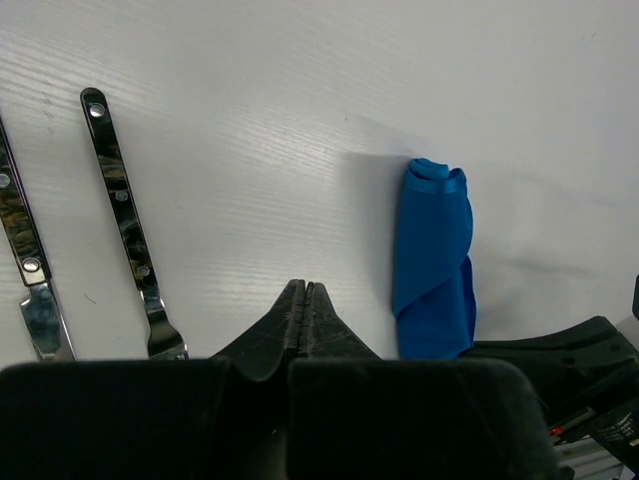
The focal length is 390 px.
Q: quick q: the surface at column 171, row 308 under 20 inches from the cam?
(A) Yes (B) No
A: A
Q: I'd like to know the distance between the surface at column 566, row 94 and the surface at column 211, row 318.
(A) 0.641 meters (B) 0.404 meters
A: B
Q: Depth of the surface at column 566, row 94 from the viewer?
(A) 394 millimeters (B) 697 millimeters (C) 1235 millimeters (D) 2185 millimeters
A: A
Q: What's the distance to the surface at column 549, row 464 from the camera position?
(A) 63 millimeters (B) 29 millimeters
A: B
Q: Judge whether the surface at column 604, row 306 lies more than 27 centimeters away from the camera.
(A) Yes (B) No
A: A
